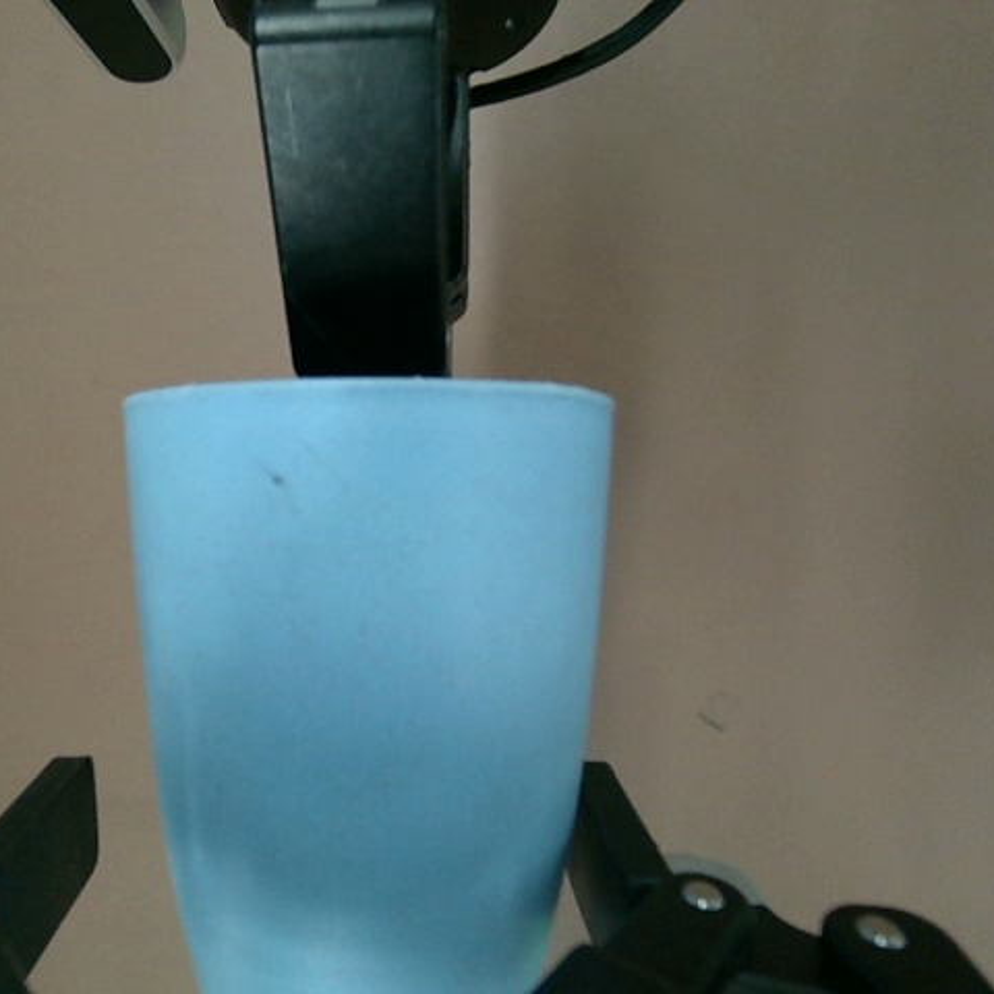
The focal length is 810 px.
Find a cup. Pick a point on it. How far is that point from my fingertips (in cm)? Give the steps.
Where the fingertips would meet: pixel (330, 809), depth ≈ 16.4 cm
Cup: pixel (367, 553), depth ≈ 10.6 cm
Forward = object depth - fingertip depth = 10.6 - 16.4 = -5.8 cm
Right of the fingertips ≈ 0.9 cm
Down from the fingertips ≈ -5.6 cm
Straight-line distance = √(forward² + right² + down²) = √((-5.8)² + 0.9² + (-5.6)²) = 8.1 cm
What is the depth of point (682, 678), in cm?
54.2
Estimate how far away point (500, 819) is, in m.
0.12
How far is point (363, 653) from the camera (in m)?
0.11
